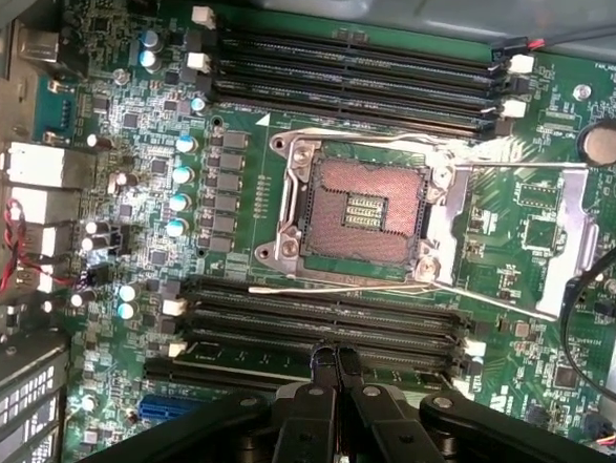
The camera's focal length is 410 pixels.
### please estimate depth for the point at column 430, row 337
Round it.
0.21 m

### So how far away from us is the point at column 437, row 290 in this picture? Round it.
0.21 m

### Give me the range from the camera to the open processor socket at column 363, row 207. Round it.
0.21 m

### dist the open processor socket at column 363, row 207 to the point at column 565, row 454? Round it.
0.14 m

